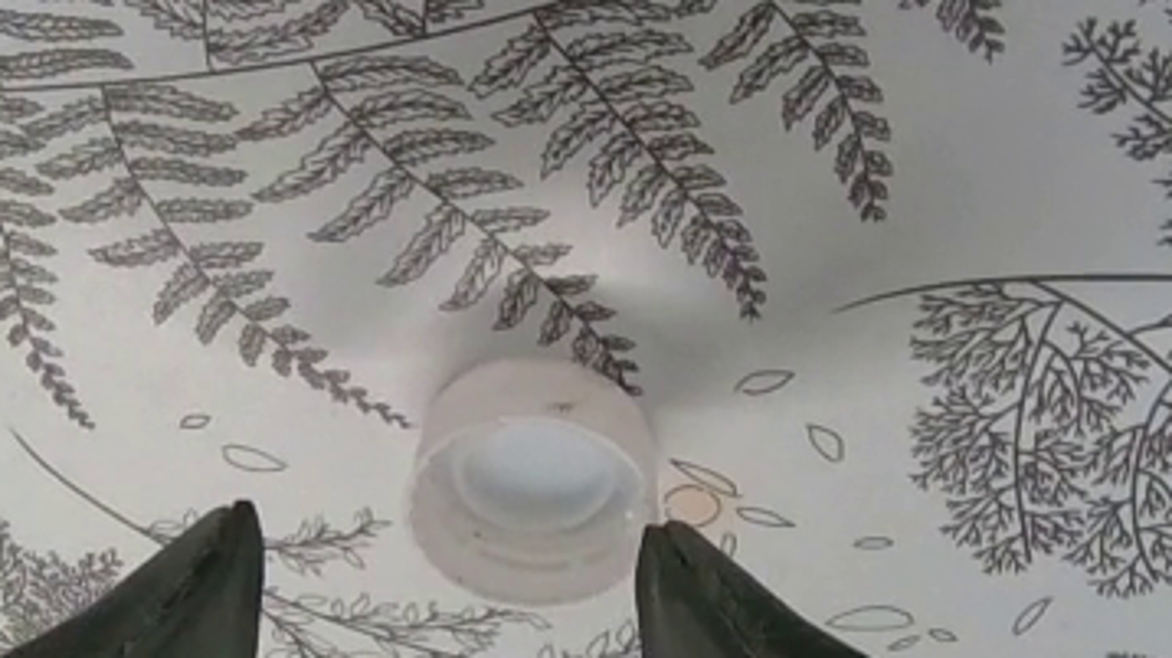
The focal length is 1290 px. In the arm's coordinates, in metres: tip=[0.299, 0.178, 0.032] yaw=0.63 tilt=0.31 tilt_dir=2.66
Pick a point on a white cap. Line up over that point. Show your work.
White cap: at (531, 473)
Going straight down, the gripper lands at: (465, 457)
Gap right in the image ≈ 0.008 m
Gap up in the image ≈ -0.002 m
Image right, in the arm's axes = (cos(yaw), sin(yaw)) = (cos(0.63), sin(0.63)) = (0.808, 0.589)
Image up, in the arm's axes = (-sin(yaw), cos(yaw)) = (-0.589, 0.808)
Move = gap right · image right + gap up · image up = 0.008 · (0.808, 0.589) + (-0.002) · (-0.589, 0.808) = (0.008, 0.003) m
Target = tip + move = (0.299, 0.178) + (0.008, 0.003) = (0.307, 0.181) m
Distance to move = √(0.008² + 0.003²) = 0.009 m
Lined up before the move (within 0.02 m)? 0.009 < 0.02, so yes
